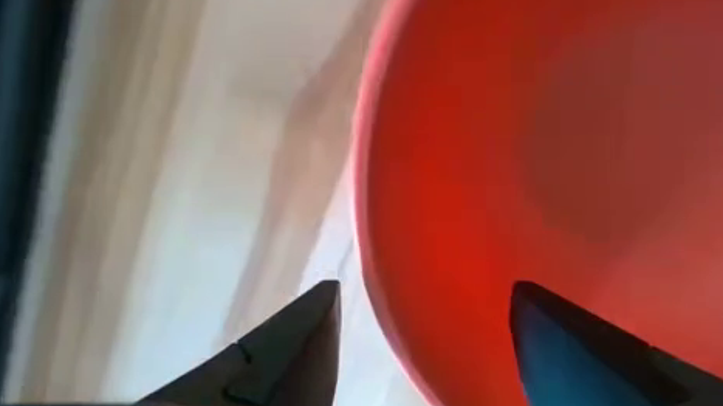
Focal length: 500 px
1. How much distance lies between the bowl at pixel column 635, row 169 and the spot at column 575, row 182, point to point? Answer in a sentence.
In the real scene, the bowl at pixel column 635, row 169 and the spot at column 575, row 182 are separated by 1.9cm, point to point.
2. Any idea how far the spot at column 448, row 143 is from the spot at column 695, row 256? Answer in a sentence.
The distance of the spot at column 448, row 143 from the spot at column 695, row 256 is about 9.0cm.
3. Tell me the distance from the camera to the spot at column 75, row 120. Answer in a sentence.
The spot at column 75, row 120 is at a depth of 17.5cm.
